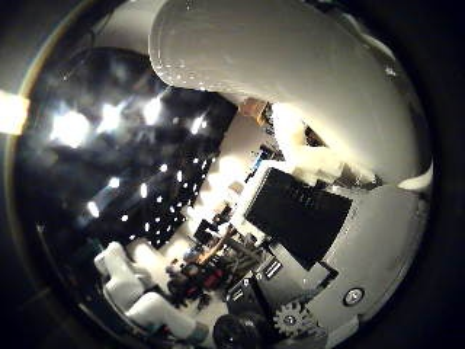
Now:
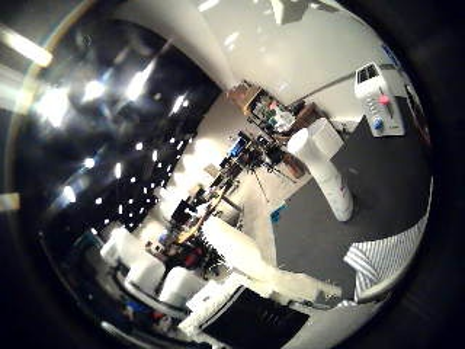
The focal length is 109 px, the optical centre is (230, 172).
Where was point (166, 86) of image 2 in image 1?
[182, 109]
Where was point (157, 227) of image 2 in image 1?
[183, 245]
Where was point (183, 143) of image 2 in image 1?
[207, 162]
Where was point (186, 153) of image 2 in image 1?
[211, 172]
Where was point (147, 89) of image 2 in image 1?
[164, 114]
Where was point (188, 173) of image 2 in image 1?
[214, 192]
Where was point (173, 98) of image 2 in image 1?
[191, 120]
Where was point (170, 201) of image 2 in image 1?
[197, 220]
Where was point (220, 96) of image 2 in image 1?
[236, 113]
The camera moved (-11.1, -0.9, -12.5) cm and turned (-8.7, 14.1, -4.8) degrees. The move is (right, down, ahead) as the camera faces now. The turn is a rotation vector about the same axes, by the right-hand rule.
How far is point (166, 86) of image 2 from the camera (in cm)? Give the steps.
Match in image 1: (182, 109)
Lens distortion: too large to triangulate
Depth by eye ≈ 262.4 cm
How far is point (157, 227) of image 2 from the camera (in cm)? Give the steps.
Match in image 1: (183, 245)
Lens distortion: too large to triangulate
Depth by eye ≈ 595.8 cm
